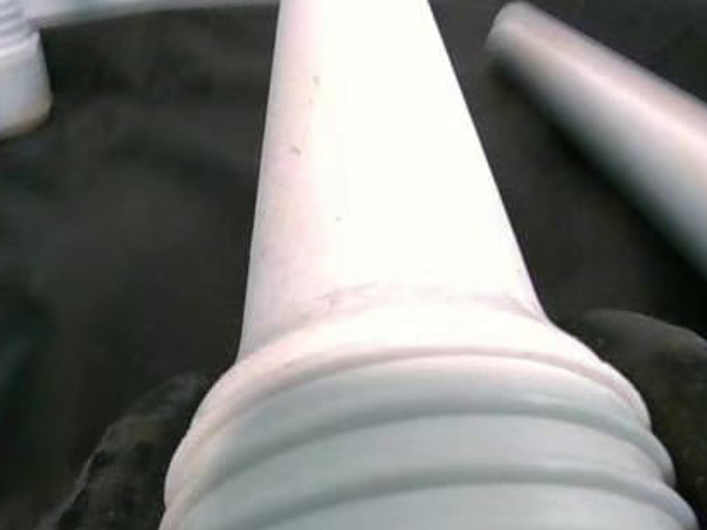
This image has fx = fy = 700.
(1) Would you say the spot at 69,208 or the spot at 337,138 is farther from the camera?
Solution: The more distant is the spot at 69,208.
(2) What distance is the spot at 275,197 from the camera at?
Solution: Roughly 0.091 meters from the viewpoint.
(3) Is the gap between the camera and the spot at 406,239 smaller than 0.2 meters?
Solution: yes
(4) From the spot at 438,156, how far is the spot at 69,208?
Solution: Estimated: 0.200 meters.
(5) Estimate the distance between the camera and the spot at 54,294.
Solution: Roughly 0.203 meters.
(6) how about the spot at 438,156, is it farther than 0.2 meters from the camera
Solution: no
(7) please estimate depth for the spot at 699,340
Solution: The camera is 0.073 meters from the spot at 699,340.
